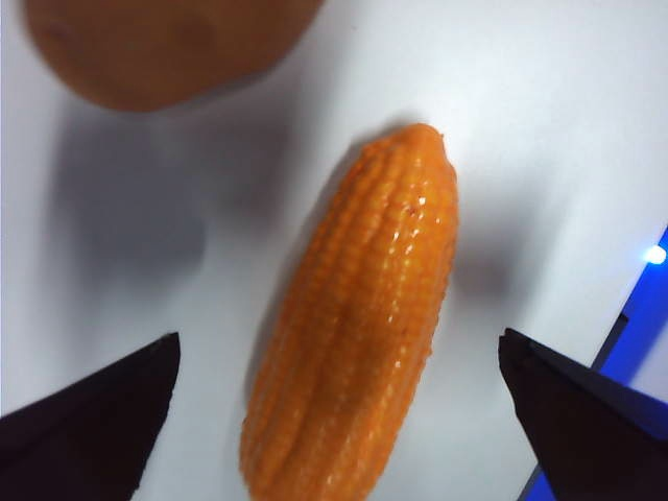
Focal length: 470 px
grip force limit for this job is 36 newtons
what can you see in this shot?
an orange toy-looking corn cob, a rounded brown object, something blue at the right edge and two dark gripper fingers, all over a whitish surface.
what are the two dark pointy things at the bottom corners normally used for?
they look like gripper fingers, used for grabbing and holding things.
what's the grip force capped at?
36 newtons
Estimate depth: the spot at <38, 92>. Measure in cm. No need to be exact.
18
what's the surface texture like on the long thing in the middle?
bumpy rows of kernels
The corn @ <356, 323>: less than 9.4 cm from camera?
No
